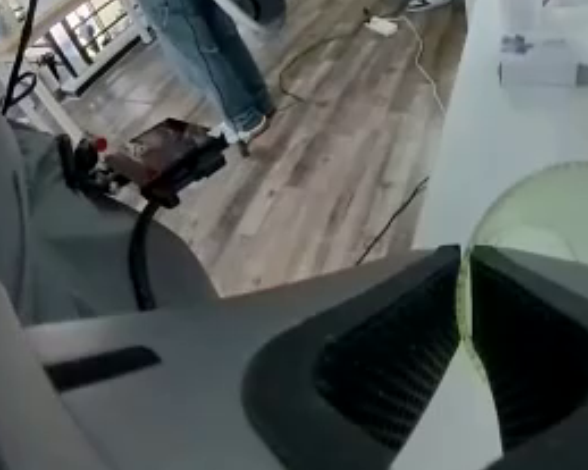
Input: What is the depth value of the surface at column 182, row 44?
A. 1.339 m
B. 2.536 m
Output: A
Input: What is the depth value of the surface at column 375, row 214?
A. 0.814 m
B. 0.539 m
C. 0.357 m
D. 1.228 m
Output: D
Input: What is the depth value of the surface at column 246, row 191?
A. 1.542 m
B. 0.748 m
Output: A
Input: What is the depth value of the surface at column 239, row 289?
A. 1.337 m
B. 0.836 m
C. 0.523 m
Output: A
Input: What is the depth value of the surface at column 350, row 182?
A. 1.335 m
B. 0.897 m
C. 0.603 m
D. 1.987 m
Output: A
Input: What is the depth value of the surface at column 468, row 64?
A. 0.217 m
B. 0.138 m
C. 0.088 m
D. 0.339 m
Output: D
